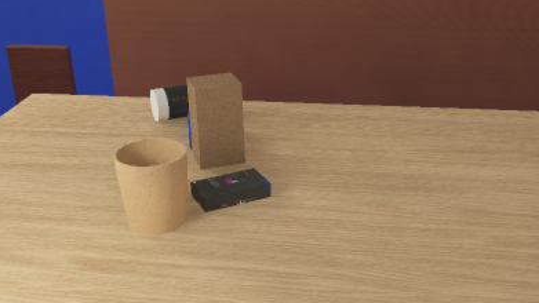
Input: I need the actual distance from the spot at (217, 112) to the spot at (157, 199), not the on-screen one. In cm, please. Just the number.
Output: 18
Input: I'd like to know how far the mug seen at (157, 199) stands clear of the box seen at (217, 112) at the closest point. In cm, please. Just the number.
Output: 6
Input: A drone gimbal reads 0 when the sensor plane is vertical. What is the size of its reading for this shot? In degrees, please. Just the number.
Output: 24
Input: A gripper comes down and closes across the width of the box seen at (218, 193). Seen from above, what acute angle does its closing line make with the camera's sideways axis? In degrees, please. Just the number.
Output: 65
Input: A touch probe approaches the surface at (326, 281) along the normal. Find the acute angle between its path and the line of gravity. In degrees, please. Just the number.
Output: 0
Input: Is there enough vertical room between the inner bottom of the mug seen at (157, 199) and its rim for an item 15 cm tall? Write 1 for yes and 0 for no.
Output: 0
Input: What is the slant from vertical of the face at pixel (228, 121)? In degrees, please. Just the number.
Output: 0
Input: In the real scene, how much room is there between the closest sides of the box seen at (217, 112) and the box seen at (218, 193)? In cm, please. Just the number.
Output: 6
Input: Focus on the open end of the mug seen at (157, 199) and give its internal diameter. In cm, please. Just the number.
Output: 7
